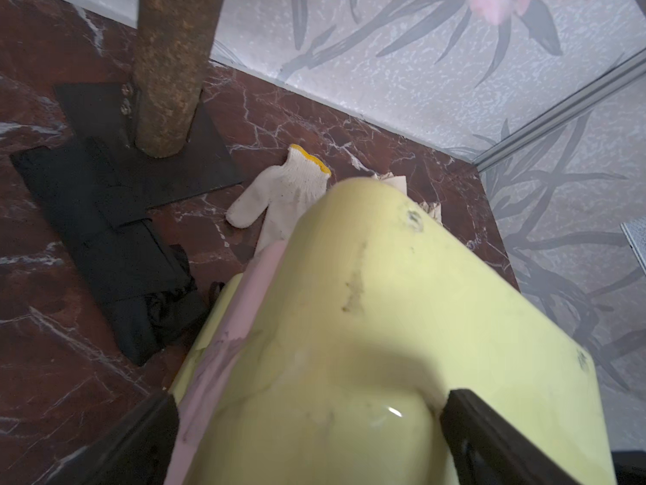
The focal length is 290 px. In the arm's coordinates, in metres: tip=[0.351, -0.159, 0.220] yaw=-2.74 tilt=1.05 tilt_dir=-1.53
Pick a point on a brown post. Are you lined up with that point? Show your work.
Brown post: at (178, 15)
Spot straight below the gripper: (310, 405)
Offset right in the image ≈ -0.075 m
Offset up in the image ≈ 0.210 m
Image right, in the arm's axes = (cos(yaw), sin(yaw)) = (cos(-2.74), sin(-2.74)) = (-0.920, -0.391)
Image up, in the arm's axes = (-sin(yaw), cos(yaw)) = (0.391, -0.920)
Move = offset right * image right + offset up * image up = -0.075 * (-0.920, -0.391) + 0.210 * (0.391, -0.920) = (0.151, -0.164) m
New position = tip + move = (0.351, -0.159) + (0.151, -0.164) = (0.502, -0.323) m
Distance to move = sqrt(0.151^2 + (-0.164)^2) = 0.223 m
Lined up (within 0.02 m)? 0.223 >= 0.02, so no
